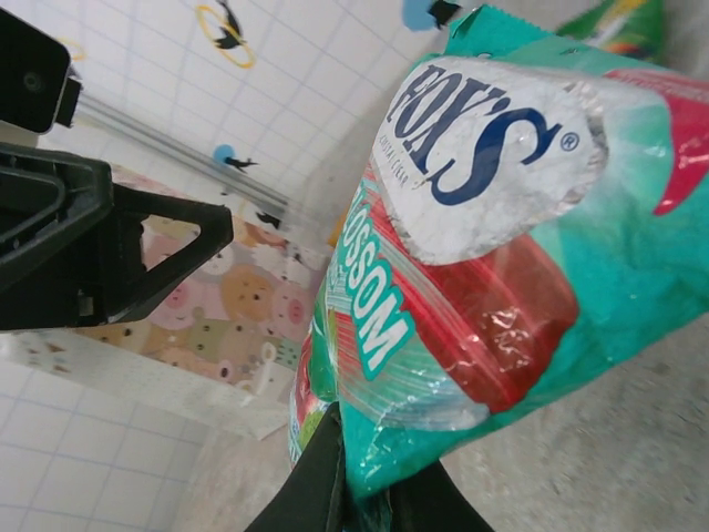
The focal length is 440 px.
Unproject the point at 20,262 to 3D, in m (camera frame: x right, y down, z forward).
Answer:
(-0.099, -0.001, 0.125)

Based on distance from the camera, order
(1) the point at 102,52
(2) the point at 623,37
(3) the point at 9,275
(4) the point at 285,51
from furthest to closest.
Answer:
(1) the point at 102,52, (4) the point at 285,51, (2) the point at 623,37, (3) the point at 9,275

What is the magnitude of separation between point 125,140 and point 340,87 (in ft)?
1.60

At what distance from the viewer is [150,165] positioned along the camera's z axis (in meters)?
0.89

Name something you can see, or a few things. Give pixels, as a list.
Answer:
- teal packet (487,222)

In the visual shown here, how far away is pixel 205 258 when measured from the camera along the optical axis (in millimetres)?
186

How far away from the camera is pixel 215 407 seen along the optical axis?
0.43 meters

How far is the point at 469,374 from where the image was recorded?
2.19 inches

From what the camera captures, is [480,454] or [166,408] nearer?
[480,454]

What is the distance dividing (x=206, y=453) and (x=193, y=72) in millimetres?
633

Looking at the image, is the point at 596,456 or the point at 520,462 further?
the point at 520,462

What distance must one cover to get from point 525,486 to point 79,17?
2.864 feet

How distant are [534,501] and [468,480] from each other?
4.1cm

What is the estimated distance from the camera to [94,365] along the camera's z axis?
378 mm

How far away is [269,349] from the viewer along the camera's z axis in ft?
1.40

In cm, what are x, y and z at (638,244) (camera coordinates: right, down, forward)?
(3.2, -0.3, 5.0)

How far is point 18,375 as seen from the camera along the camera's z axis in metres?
0.69

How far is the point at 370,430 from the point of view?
0.213 feet
